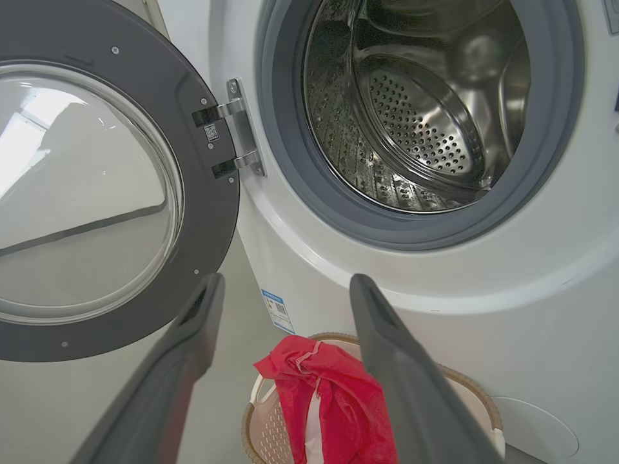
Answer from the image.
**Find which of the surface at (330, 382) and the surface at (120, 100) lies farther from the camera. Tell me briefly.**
It's the surface at (330, 382).

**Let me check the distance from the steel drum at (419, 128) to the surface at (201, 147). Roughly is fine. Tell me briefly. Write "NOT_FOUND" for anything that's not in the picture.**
They're about 0.40 m apart.

